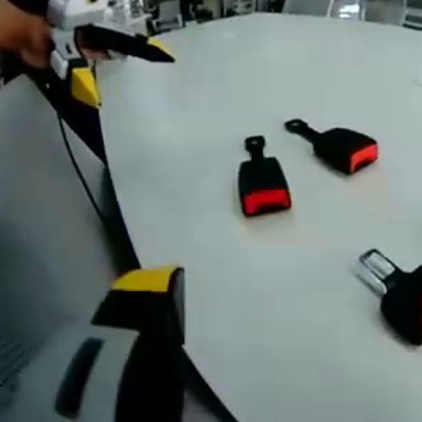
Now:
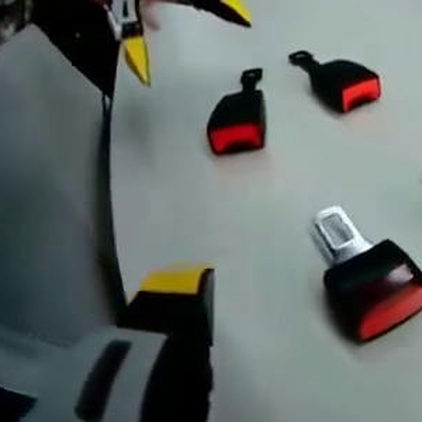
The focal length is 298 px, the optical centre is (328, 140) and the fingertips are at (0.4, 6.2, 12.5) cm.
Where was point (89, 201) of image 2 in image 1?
[111, 266]
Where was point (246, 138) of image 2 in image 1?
[277, 200]
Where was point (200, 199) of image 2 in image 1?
[243, 255]
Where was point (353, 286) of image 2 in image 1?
[407, 300]
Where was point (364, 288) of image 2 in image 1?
[416, 301]
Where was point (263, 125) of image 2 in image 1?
[287, 188]
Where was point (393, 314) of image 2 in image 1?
out of view
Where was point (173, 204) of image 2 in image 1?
[217, 262]
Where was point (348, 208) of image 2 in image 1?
[377, 249]
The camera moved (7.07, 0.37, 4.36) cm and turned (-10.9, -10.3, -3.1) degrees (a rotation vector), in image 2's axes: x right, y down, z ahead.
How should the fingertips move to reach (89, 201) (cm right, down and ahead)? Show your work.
Same point in image 1: (111, 266)
Lens distortion: too large to triangulate
Depth by eye: about 22.5 cm
Right of the camera: about -24.3 cm
Down from the camera: about 6.2 cm
From the fingertips = (right, down, depth) - fingertips = (-24.3, 6.2, 22.5) - (0.4, 6.2, 12.5) = (-24.7, 0.0, 10.0) cm
Would closing now pinch that exact spot? no
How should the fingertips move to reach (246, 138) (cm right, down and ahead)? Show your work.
Same point in image 1: (277, 200)
Lens distortion: small
Corrected for the turn = (277, 200) rotated by (10.9, 10.3, 3.1) degrees = (330, 141)
Parallax in x = 330 - 246 = 84 px
Pixels from centre = 330 - 328 = 2 px
Depth = (focal length * move right - pixels from centre * move ahead) / parallax = (298 * 7.07 - 2 * 4.36) / 84 = (2106.86 - 8.72) / 84 = 2098.14 / 84 = 25.0 cm
Right of the camera: about -7.1 cm
Down from the camera: about -0.2 cm
From the fingertips = (right, down, depth) - fingertips = (-7.1, -0.2, 25.0) - (0.4, 6.2, 12.5) = (-7.5, -6.4, 12.5) cm
Would closing now pinch that exact spot? no
